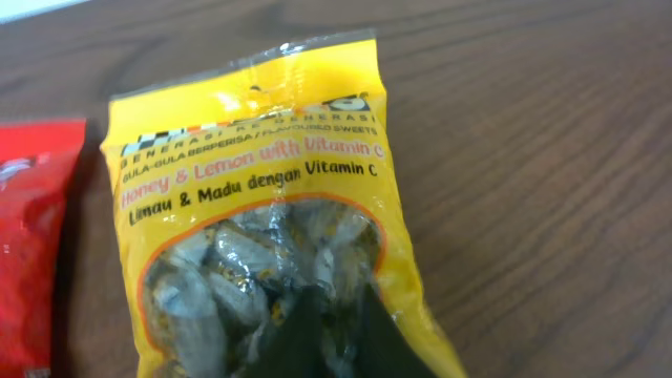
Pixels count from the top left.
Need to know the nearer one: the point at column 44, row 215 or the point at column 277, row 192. point at column 277, row 192
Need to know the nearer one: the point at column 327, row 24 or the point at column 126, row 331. point at column 126, row 331
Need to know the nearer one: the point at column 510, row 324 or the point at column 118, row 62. point at column 510, row 324
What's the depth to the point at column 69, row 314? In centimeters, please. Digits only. 12.3
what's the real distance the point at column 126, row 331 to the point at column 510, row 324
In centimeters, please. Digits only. 13.5
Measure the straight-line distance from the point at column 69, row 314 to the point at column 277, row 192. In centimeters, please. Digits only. 9.7
